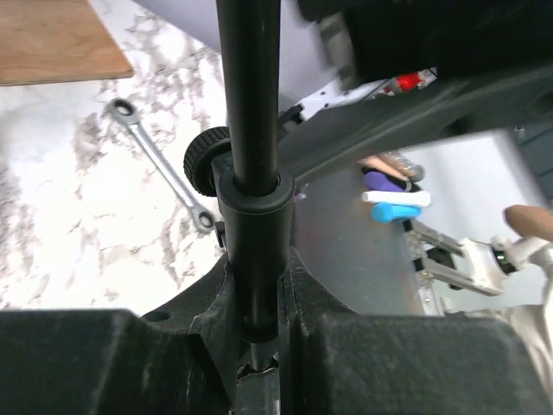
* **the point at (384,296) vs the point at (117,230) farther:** point at (384,296)
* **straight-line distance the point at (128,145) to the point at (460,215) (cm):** 215.5
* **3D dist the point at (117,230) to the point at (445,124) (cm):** 38.8
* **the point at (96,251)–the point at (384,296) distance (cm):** 54.4
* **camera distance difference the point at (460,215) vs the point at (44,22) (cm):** 167.2
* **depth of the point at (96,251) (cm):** 38.2
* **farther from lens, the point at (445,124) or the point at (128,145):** point at (128,145)
